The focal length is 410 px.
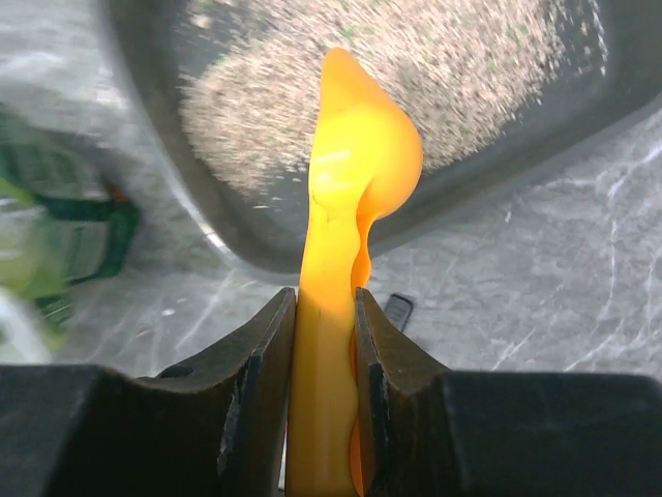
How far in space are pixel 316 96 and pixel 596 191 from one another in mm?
242

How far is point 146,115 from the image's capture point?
30.9 centimetres

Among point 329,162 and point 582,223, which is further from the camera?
point 582,223

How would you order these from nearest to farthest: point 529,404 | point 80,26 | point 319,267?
point 529,404 → point 319,267 → point 80,26

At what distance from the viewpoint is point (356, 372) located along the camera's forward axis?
0.379 ft

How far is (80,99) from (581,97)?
397mm

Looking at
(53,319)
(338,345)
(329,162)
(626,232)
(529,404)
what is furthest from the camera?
(626,232)

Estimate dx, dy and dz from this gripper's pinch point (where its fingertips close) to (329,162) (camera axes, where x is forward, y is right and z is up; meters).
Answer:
(0.016, 0.001, 0.053)

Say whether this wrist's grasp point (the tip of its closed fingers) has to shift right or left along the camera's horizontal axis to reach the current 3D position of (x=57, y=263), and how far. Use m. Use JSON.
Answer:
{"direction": "left", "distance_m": 0.156}

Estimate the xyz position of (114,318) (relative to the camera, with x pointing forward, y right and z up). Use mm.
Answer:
(335, -187, -60)

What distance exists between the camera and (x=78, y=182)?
10.71 inches

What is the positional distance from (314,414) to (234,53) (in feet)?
0.95

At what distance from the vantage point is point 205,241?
32.9 cm

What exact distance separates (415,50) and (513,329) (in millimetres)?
242

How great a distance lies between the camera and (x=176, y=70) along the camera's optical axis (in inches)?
12.30

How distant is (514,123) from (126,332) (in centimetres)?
36.0

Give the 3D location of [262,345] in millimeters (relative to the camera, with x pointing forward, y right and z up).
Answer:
(91, -17, -22)

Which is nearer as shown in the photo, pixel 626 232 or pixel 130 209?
pixel 130 209

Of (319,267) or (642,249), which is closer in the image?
(319,267)

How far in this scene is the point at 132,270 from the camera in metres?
0.33

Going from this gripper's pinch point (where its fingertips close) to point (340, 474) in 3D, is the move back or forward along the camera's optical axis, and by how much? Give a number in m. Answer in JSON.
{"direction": "back", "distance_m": 0.046}

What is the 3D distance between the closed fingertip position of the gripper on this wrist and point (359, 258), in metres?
0.02

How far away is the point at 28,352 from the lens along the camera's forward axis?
0.583ft

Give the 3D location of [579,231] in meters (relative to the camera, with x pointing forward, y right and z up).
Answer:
(0.337, 0.202, 0.013)

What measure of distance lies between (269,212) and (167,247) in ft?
0.29

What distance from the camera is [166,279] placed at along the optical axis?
332 mm

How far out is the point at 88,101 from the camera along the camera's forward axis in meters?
0.31
